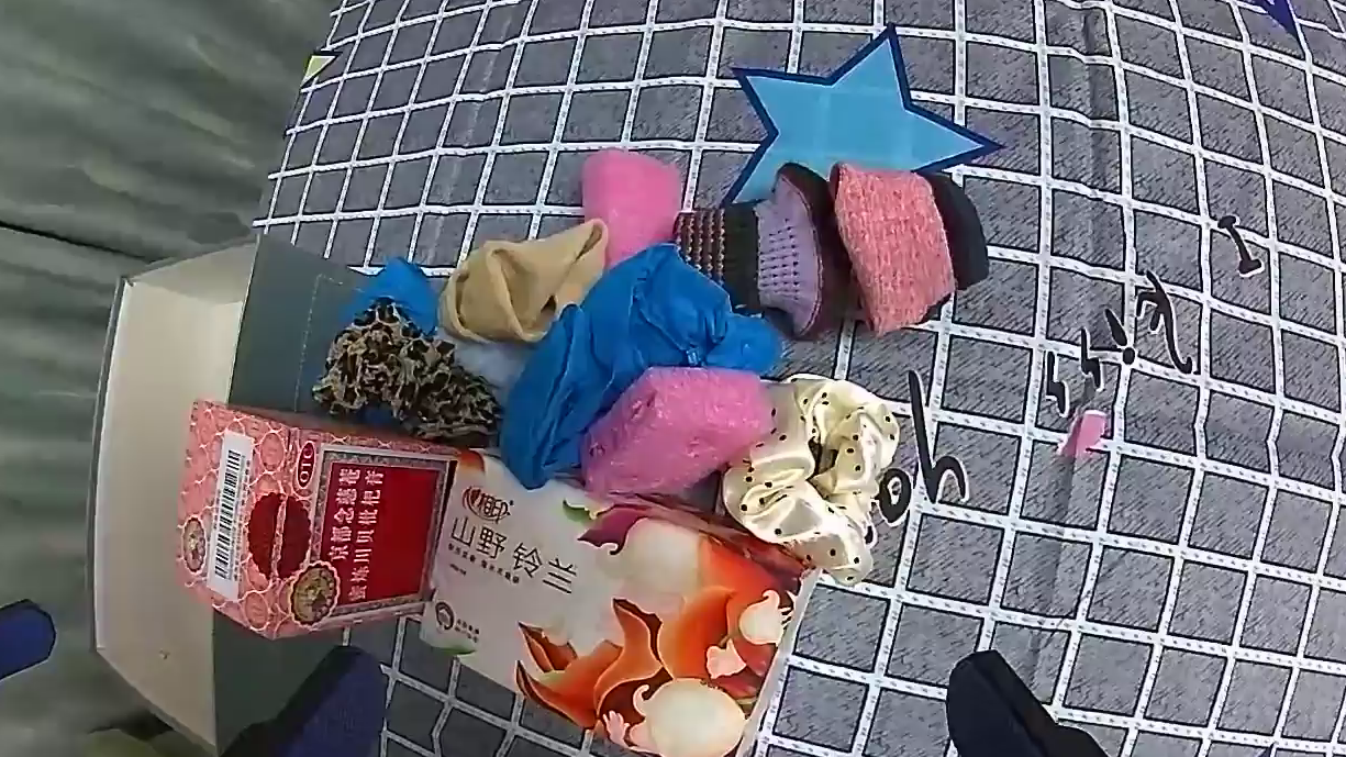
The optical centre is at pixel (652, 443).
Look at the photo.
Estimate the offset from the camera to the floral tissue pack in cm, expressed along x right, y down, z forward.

-1.0, 6.0, 24.2

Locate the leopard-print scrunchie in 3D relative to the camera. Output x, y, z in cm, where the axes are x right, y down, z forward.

-10.9, -3.8, 27.1

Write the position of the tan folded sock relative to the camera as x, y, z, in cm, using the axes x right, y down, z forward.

-5.8, -6.7, 26.5

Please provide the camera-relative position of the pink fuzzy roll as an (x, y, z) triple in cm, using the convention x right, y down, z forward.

0.6, -1.0, 22.7

